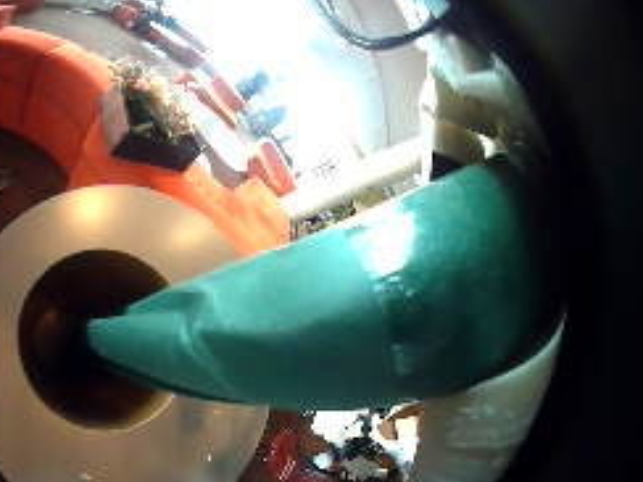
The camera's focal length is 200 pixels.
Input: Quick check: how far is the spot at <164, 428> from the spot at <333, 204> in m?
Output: 3.30 m
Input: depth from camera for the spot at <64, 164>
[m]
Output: 0.40 m
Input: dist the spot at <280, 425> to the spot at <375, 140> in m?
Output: 6.46 m
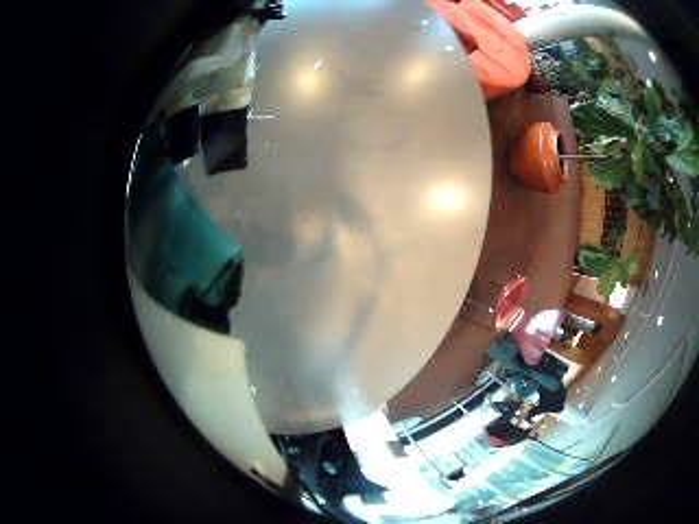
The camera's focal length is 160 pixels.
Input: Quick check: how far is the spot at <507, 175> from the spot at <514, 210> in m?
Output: 0.38 m
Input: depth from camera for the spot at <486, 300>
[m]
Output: 1.56 m
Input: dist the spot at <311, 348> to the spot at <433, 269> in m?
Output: 0.15 m
